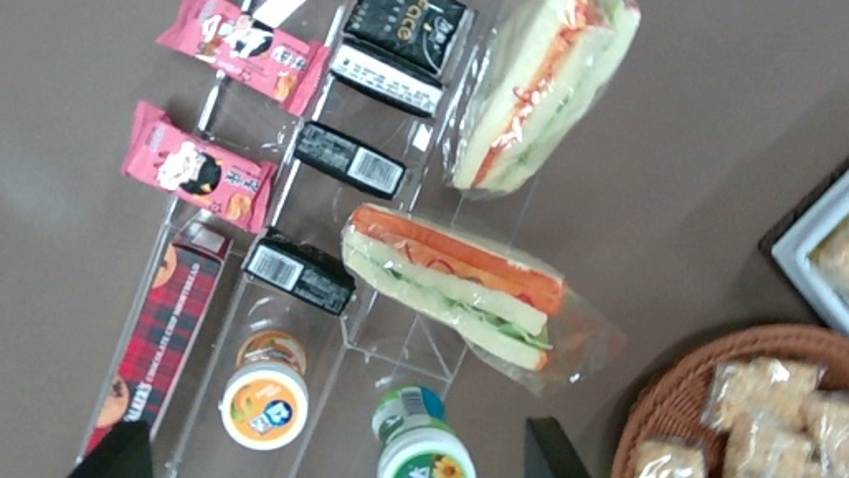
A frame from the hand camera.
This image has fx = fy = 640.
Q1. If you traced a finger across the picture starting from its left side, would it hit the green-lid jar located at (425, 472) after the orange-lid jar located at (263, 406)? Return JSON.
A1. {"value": "yes"}

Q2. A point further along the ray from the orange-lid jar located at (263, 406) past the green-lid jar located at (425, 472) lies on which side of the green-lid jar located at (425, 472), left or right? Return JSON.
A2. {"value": "right"}

